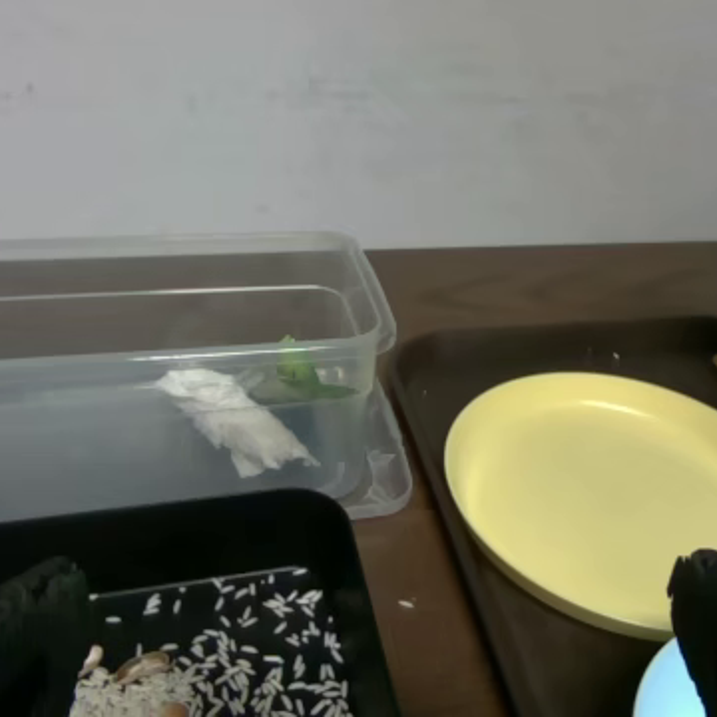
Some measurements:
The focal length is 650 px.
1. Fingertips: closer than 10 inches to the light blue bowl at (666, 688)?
yep
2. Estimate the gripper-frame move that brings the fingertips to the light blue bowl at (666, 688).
3.7 inches right, 4.6 inches down, 2.8 inches forward
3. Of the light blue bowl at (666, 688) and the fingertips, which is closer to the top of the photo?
the fingertips
